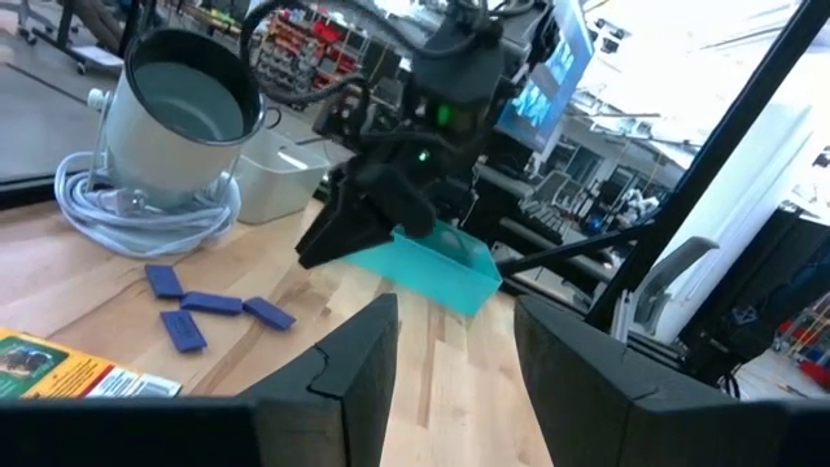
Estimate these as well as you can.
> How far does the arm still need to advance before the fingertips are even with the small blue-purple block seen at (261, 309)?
About 21.7 cm, forward only.
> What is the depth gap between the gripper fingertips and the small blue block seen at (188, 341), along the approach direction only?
15.1 cm along the approach axis.
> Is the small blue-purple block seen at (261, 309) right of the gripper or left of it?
From what I can see, left.
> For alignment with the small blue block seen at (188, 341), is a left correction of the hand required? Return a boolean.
True
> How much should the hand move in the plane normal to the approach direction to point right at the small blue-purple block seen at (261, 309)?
Move 14.5 cm to the left and 12.4 cm down.
